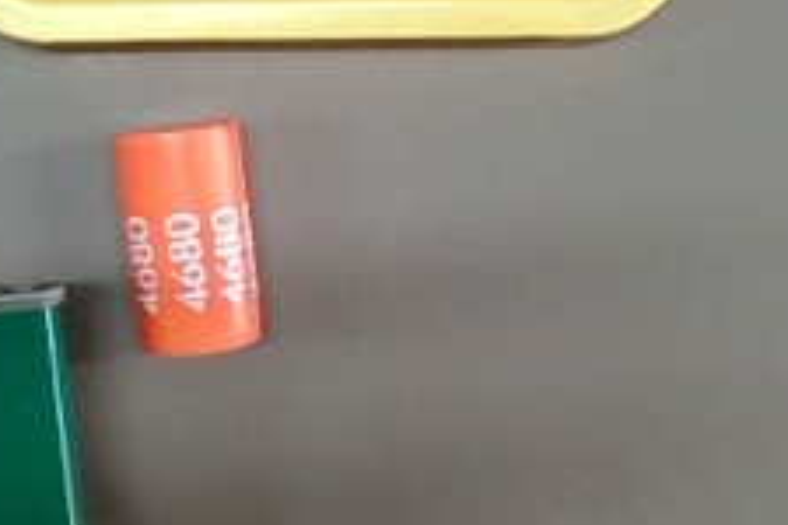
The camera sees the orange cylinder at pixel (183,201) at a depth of 0.475 meters.
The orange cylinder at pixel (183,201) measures 0.045 meters across.
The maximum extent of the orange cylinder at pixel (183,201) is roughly 0.080 meters.
